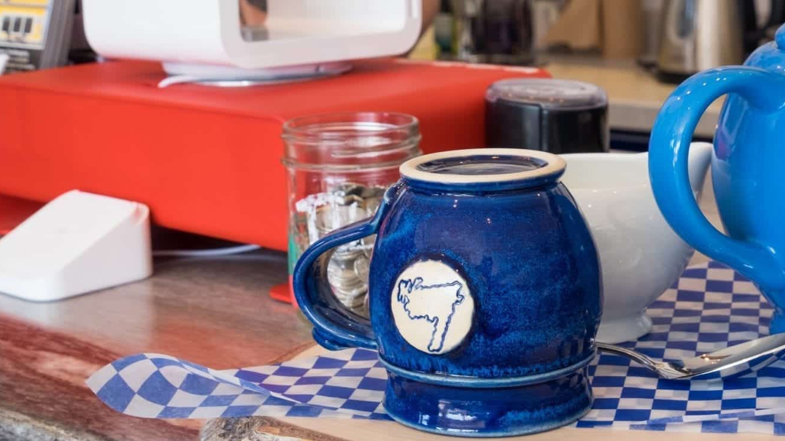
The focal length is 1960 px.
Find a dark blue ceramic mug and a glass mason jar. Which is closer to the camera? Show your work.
Dark blue ceramic mug: pixel (472, 295), depth: about 80.9 cm
Glass mason jar: pixel (343, 185), depth: about 103.3 cm
Compare the depths: 80.9 < 103.3
Answer: dark blue ceramic mug
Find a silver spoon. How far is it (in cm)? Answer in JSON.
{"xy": [717, 359], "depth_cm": 89.6}
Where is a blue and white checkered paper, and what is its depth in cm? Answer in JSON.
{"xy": [612, 379], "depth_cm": 90.4}
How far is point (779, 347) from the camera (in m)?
0.904
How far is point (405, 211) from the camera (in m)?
0.829
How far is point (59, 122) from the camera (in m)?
1.232
